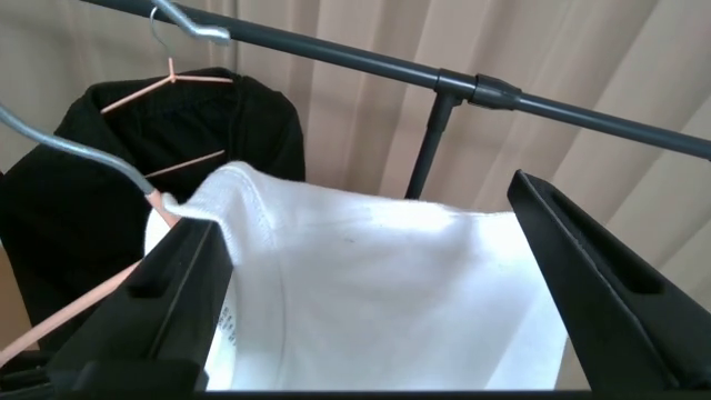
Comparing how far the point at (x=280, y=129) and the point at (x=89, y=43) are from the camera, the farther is the point at (x=89, y=43).
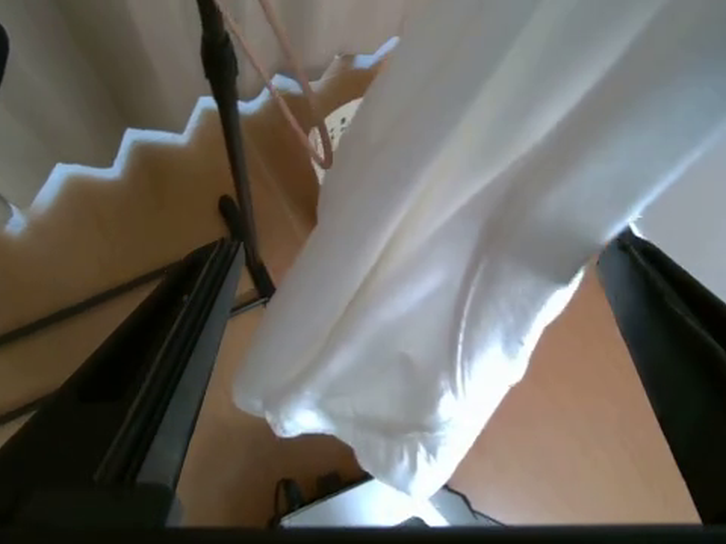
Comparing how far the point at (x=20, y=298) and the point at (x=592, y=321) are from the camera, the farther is the point at (x=592, y=321).
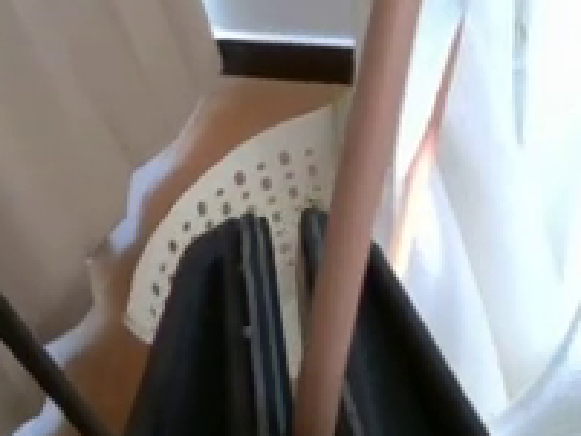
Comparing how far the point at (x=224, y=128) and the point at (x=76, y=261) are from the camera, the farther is the point at (x=224, y=128).
